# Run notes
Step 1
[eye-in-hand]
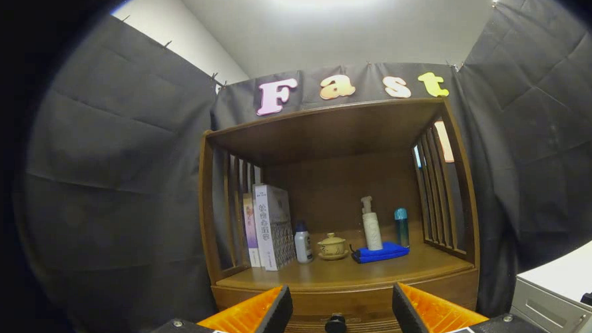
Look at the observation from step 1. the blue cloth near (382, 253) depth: 18.4 inches.
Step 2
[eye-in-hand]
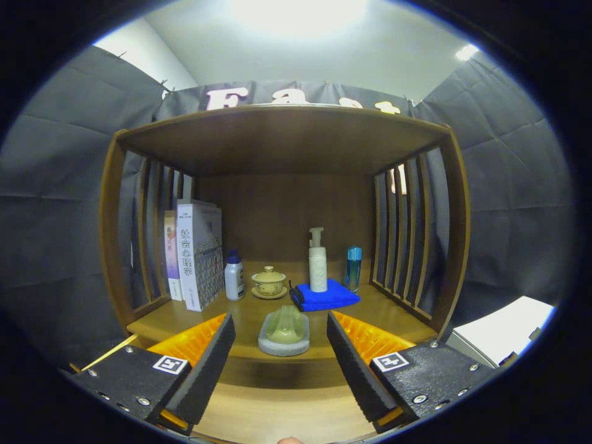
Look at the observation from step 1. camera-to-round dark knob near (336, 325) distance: 10.2 inches.
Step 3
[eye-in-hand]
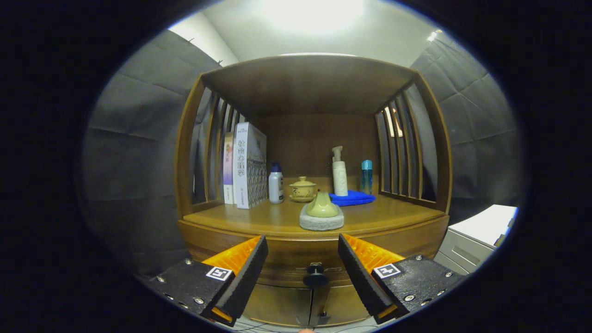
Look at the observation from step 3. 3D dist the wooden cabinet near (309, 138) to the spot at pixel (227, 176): 13.2 inches.
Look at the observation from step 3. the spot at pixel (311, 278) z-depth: 6.4 inches.
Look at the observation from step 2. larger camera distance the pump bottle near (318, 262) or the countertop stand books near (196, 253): The pump bottle.
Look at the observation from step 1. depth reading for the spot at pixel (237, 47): 85.6 inches.
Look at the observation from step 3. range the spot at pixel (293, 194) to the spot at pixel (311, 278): 11.8 inches.
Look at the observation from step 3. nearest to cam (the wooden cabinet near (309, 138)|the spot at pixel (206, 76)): The spot at pixel (206, 76).
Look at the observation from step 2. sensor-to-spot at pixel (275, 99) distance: 41.8 inches.
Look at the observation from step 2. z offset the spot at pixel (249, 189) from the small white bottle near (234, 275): 5.8 inches.
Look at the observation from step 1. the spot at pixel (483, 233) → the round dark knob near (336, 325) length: 43.9 inches.
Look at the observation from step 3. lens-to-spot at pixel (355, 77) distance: 11.5 inches.
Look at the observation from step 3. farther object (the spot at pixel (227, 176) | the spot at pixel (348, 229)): The spot at pixel (227, 176).
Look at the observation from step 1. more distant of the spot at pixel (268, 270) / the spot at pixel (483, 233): The spot at pixel (483, 233).
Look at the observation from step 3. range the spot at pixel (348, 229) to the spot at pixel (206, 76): 19.1 inches.
